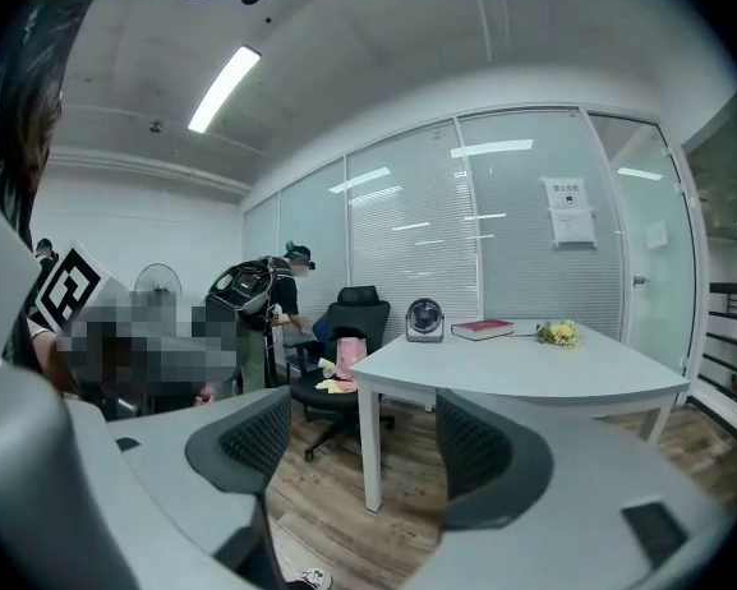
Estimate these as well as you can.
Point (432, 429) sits 120 centimetres from the camera.
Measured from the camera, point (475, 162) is 123 centimetres away.
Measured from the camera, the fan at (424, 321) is 84 centimetres away.
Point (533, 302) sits 111 centimetres from the camera.
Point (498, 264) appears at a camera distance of 122 centimetres.
